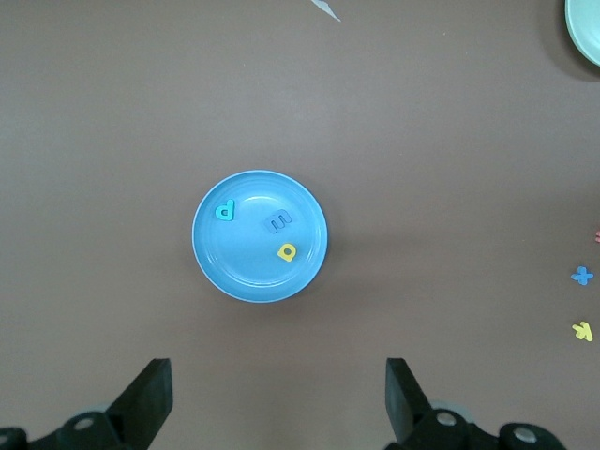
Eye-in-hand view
what depth is the blue plate at pixel column 259, row 236 at
Use centimetres.
The camera depth at the blue plate at pixel column 259, row 236 is 55.1 centimetres.
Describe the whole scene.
A round blue plate with three small letter-shaped pieces on it rests on a plain grey-brown surface. A few more small colourful pieces lie near the right edge, and part of a pale aqua dish shows in the top right corner. Two dark gripper parts reach in from the bottom.
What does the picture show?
A blue plate holding three small letter-shaped pieces sits on a plain grey-brown surface, with two dark gripper parts at the bottom edge.
what is distance of the surface at column 426, row 436 to the camera
Use centimetres.
Relative to the camera, the surface at column 426, row 436 sits at a depth of 9.7 centimetres.
Looking at this photo, what's the depth of the surface at column 172, row 88 in centimetres?
From the viewpoint of this photo, the surface at column 172, row 88 is 51.9 centimetres away.
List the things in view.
Blue plate, small colourful letter-like pieces, pale aqua dish, white pointed scrap, dark gripper parts
Estimate the camera's range to the surface at column 243, row 258. Use centimetres.
Measured from the camera, the surface at column 243, row 258 is 55.5 centimetres away.
